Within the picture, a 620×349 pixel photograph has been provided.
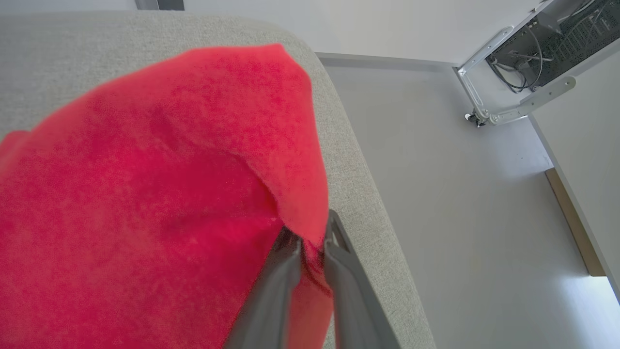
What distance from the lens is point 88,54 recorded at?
0.668 feet

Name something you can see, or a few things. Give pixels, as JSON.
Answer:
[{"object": "garment", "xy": [145, 194]}]

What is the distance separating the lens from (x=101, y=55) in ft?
0.680

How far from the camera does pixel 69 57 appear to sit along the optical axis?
0.196 meters

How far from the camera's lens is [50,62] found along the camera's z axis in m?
0.189

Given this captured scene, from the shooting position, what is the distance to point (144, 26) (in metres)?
0.232

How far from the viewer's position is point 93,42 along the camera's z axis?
0.688 ft

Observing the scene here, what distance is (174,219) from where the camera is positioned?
0.472ft
